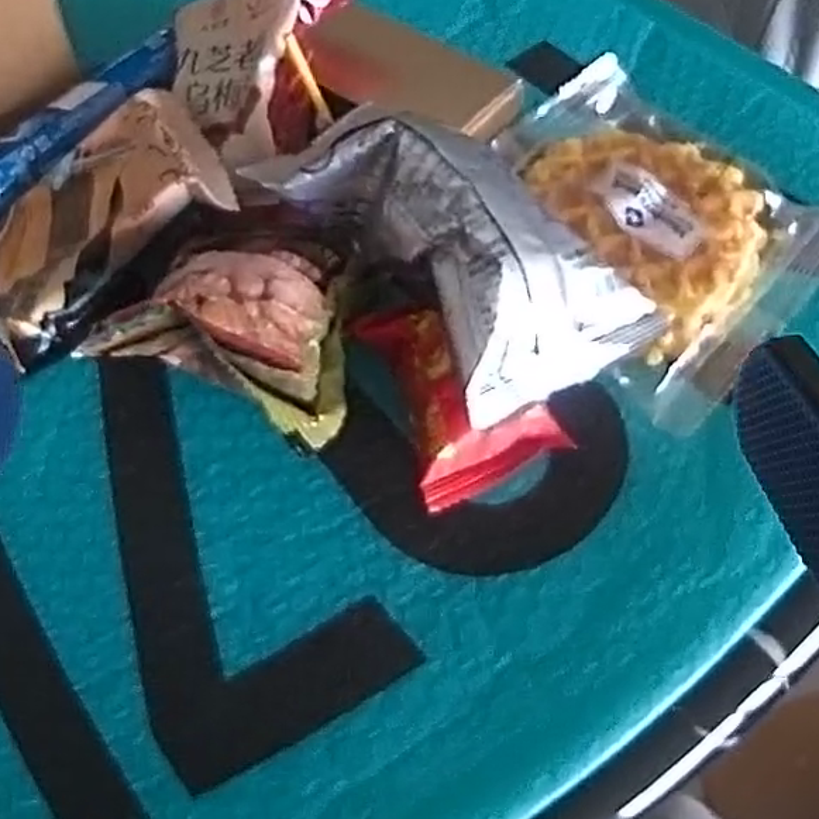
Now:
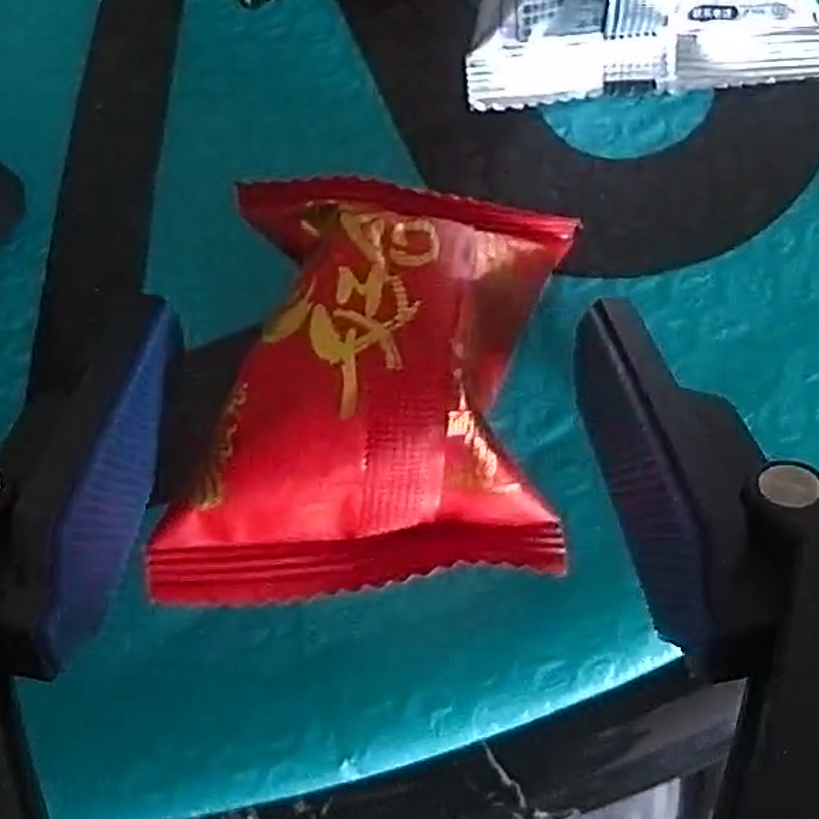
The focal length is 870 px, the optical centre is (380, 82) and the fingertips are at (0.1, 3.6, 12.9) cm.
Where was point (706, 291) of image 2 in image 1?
[570, 567]
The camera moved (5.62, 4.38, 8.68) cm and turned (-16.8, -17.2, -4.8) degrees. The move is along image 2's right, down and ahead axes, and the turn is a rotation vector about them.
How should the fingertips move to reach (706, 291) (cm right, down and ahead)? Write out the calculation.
Same point in image 1: (570, 567)
Lens distortion: noticeable, but triangulation still works here
With the camera's turn undone = (570, 567) rotated by (16.8, 17.2, 4.8) degrees = (799, 327)
Disparity in x = 799 - 706 = 93 px
Pixels from centre = 799 - 380 = 419 px
Depth = (focal length * move right - pixels from centre * move ahead) / disparity = (870 * 5.62 - 419 * 8.68) / 93 = (4889.4 - 3636.92) / 93 = 1252.48 / 93 = 13.5 cm
Right of the camera ≈ 5.4 cm
Down from the camera ≈ 3.5 cm
From the fingertips = (right, down, depth) - fingertips = (5.4, 3.5, 13.5) - (0.1, 3.6, 12.9) = (5.3, -0.1, 0.6) cm
Between the fingers? no
